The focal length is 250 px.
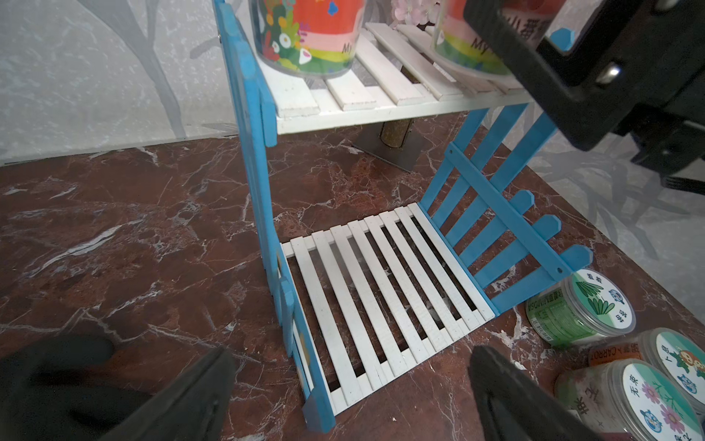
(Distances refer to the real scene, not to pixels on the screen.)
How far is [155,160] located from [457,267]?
54.3cm

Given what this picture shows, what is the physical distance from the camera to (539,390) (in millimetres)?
69

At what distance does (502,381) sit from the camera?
7.6cm

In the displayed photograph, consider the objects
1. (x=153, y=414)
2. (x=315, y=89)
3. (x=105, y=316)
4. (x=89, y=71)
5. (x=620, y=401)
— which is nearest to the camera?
(x=153, y=414)

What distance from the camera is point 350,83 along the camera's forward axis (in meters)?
0.131

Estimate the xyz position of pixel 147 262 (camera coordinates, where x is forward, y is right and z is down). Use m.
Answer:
(0.333, -0.275, 0.054)

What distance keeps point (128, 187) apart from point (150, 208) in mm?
59

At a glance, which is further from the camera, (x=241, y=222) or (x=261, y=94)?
(x=241, y=222)

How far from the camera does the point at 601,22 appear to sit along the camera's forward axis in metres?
0.135

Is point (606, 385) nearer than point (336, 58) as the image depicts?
No

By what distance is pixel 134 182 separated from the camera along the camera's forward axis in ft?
1.321

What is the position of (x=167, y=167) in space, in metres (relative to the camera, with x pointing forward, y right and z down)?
(0.432, -0.320, -0.085)

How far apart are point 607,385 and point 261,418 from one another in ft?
1.243

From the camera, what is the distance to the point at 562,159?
2.074ft

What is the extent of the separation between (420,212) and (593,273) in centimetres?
25.1

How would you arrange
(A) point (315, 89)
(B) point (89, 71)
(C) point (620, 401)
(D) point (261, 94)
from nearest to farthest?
1. (D) point (261, 94)
2. (A) point (315, 89)
3. (C) point (620, 401)
4. (B) point (89, 71)

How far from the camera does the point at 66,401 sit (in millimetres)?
224

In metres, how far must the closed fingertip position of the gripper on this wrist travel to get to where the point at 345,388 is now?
0.218

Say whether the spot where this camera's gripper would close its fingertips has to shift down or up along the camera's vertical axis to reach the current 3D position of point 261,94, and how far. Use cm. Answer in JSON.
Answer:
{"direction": "up", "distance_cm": 9.9}

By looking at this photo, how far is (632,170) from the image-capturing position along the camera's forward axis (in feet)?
1.730

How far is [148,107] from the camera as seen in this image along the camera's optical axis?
44.3 centimetres

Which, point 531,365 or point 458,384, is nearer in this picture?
point 458,384

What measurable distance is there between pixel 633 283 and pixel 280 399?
0.648 meters

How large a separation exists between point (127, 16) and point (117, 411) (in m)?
0.472

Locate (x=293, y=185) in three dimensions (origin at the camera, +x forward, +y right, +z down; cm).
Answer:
(46.0, -10.6, -6.0)

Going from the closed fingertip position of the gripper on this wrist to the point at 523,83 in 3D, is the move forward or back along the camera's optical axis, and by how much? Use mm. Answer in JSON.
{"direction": "forward", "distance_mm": 18}

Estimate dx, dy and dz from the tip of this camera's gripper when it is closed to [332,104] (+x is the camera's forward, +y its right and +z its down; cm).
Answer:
(2.8, -0.9, -10.4)
